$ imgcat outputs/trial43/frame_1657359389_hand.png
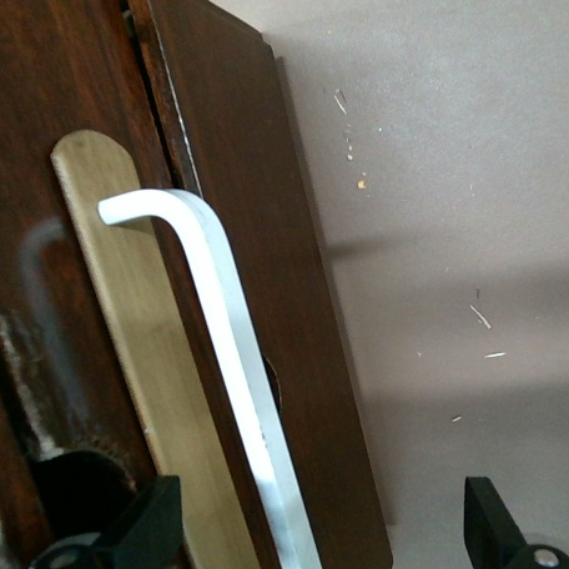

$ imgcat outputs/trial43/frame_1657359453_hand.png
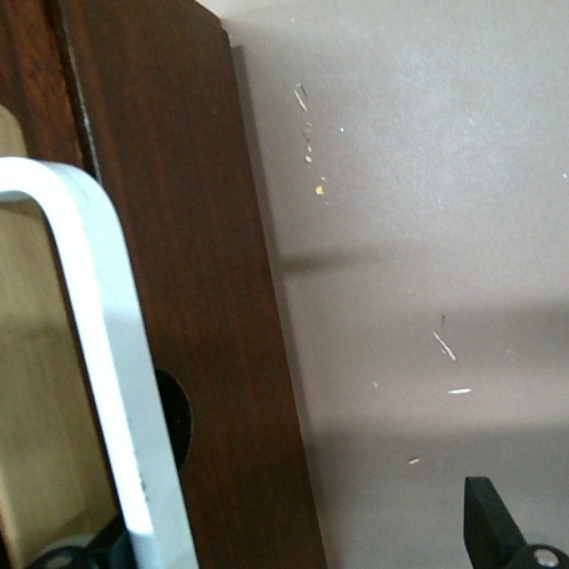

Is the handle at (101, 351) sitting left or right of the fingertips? left
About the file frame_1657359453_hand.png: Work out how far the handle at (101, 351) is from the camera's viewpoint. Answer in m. 0.106
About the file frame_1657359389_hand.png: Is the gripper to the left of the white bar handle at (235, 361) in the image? no
